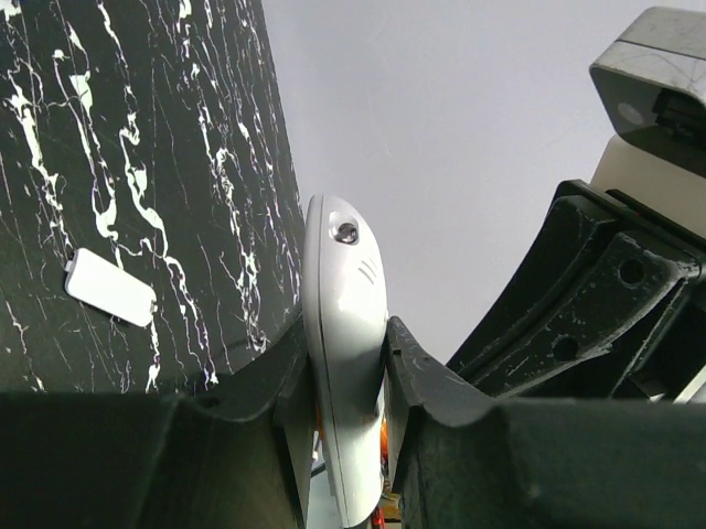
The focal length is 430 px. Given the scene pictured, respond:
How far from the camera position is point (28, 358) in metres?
0.192

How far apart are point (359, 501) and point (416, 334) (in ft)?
2.238

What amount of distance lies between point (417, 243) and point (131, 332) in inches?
21.77

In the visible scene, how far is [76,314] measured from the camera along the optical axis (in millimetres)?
222

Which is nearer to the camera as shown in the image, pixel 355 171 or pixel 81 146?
pixel 81 146

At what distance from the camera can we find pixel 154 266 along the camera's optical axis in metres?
0.294

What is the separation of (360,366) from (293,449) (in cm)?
3.5

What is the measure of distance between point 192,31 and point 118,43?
0.413 feet

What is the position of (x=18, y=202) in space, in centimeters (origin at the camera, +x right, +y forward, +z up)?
(-15.6, 19.7, 3.1)

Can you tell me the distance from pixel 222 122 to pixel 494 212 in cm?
47.0

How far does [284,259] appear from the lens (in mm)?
575

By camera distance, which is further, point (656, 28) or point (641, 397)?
point (641, 397)

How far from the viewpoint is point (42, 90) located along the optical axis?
0.217 m

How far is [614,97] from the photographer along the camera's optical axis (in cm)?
13.9

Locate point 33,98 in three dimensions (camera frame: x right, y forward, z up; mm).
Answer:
(-160, 212, 85)

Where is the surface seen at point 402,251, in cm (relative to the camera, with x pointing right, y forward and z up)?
(8.3, 75.8, 3.0)

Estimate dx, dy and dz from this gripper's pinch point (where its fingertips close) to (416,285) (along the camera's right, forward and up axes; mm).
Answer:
(113, 626, -12)

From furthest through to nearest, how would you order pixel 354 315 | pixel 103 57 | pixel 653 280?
pixel 103 57 → pixel 653 280 → pixel 354 315

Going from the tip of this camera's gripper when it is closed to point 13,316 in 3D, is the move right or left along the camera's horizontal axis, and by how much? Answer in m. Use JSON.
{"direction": "left", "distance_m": 0.149}

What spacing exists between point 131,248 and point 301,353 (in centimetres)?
21.4

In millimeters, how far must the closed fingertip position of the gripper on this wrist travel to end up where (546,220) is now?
84

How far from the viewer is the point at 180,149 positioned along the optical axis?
34.4cm

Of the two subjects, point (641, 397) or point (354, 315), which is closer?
point (354, 315)

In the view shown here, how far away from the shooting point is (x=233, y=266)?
0.417 metres

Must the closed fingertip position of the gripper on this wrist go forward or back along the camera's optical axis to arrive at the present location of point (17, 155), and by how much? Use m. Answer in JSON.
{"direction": "forward", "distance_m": 0.050}

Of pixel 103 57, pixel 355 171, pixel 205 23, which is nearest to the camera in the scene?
pixel 103 57

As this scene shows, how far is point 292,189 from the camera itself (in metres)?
0.649
